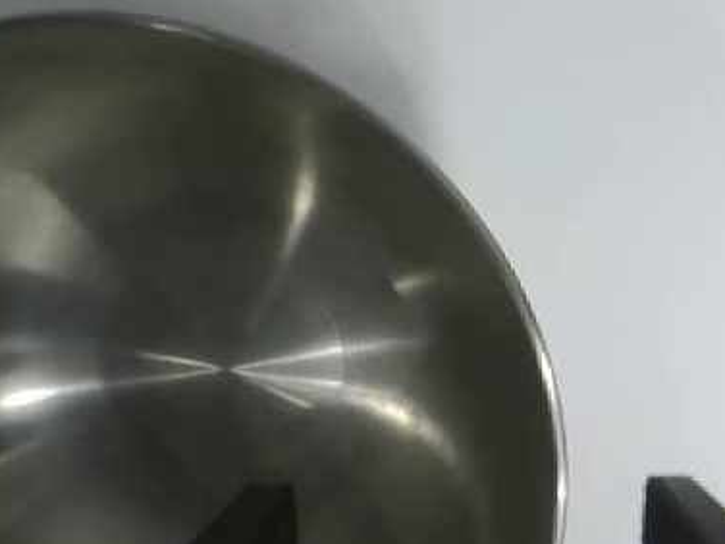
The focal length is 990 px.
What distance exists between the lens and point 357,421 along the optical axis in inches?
11.77

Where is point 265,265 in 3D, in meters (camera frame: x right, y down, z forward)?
(-0.028, -0.002, 0.295)

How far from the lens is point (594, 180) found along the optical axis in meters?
0.297

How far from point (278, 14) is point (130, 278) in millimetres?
90

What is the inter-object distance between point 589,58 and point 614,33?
0.010m

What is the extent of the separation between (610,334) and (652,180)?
49mm

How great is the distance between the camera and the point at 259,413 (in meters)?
0.308

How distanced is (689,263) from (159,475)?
0.576 feet

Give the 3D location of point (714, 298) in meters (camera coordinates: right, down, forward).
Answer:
(0.108, 0.008, 0.297)

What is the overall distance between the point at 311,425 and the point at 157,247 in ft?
0.230

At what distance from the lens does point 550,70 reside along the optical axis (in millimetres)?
294

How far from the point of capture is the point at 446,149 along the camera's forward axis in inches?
11.83

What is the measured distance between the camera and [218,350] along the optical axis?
1.003 ft

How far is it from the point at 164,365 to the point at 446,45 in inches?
5.08

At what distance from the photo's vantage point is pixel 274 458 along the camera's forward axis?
1.010 feet

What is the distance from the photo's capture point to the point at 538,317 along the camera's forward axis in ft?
0.994

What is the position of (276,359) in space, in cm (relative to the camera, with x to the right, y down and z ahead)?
(-2.6, 2.7, 30.4)

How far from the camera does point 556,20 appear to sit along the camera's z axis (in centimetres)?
29.3
